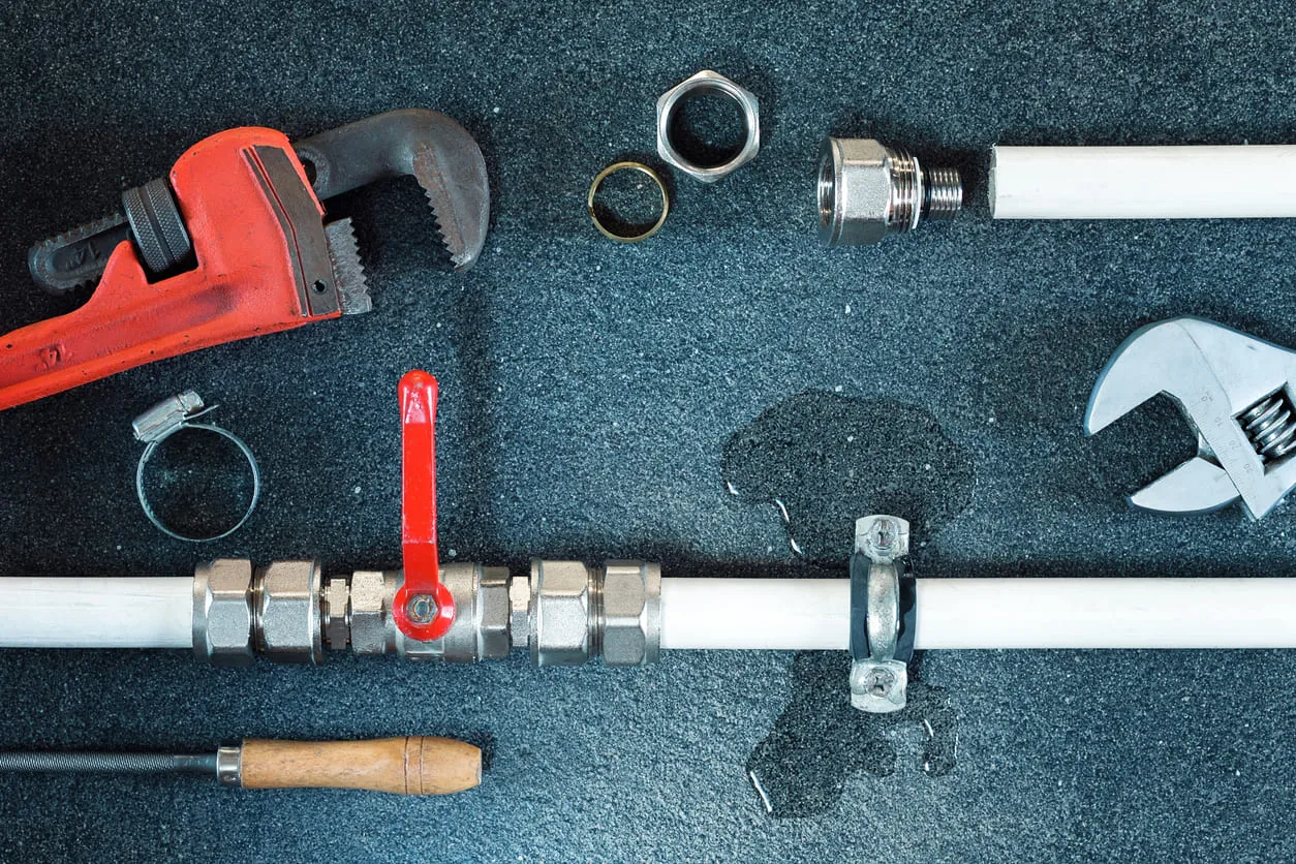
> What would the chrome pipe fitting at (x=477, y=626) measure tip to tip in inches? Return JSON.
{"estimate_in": 6.0}
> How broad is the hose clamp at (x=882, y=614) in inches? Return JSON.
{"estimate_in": 0.8}
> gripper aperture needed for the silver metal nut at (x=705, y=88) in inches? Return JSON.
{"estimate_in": 1.4}
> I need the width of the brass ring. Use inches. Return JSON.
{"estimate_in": 1.1}
